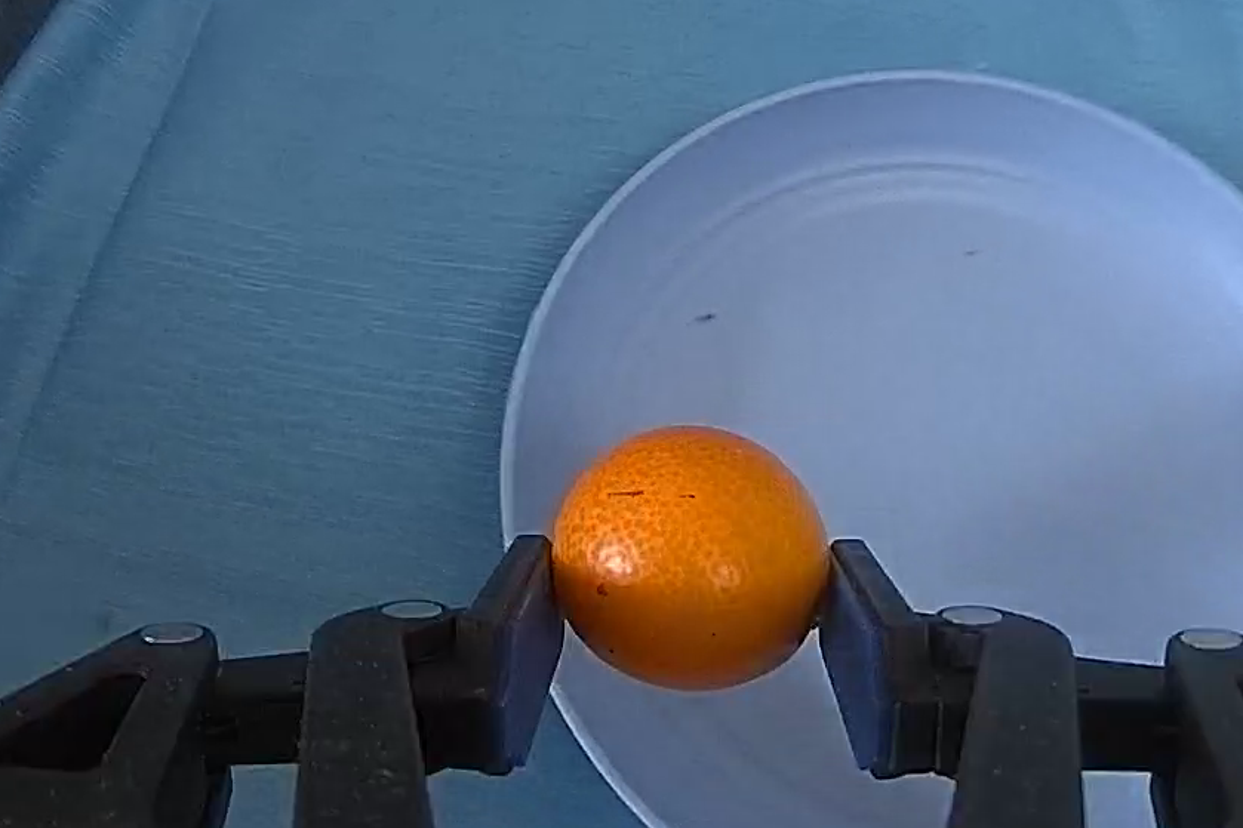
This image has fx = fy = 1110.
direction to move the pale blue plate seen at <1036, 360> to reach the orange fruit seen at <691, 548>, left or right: left
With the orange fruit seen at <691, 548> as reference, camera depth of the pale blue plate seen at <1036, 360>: farther.
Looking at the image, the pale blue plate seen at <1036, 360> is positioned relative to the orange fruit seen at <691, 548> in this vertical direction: up.
